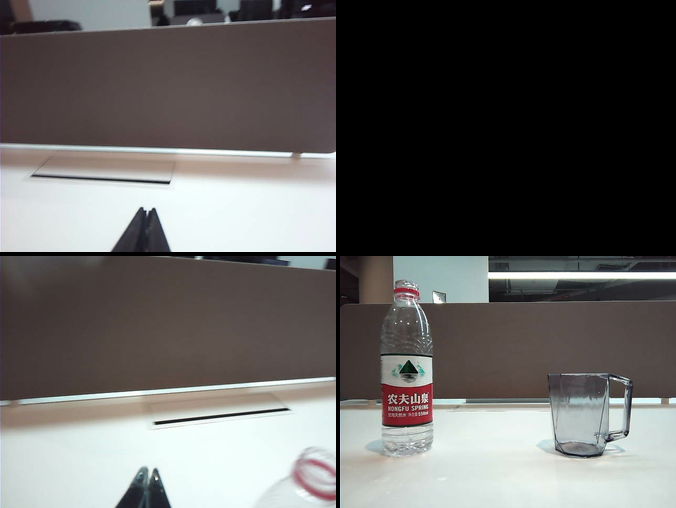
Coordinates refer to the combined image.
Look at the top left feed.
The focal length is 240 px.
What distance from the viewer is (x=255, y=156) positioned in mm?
674

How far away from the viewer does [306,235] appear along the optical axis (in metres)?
0.43

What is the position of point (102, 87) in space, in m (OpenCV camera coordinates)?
(-0.168, -0.094, 0.584)

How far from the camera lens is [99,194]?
0.54m

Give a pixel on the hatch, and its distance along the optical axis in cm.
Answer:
(105, 171), 62.8 cm

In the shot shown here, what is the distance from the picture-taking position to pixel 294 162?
0.64 meters

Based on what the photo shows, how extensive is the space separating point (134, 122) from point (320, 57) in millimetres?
448

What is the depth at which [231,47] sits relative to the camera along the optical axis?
1.661 feet

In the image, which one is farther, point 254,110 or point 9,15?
point 9,15

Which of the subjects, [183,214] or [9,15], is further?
[9,15]

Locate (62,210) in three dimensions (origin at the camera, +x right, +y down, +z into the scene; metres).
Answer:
(-0.226, 0.177, 0.498)

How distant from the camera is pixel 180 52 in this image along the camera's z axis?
20.54 inches

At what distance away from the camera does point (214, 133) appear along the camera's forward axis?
618 mm

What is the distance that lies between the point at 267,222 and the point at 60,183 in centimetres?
47.0

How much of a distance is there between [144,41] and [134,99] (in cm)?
14.3

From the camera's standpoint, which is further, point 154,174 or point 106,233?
point 154,174

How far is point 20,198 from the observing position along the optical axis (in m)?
0.54

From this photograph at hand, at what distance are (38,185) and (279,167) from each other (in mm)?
602
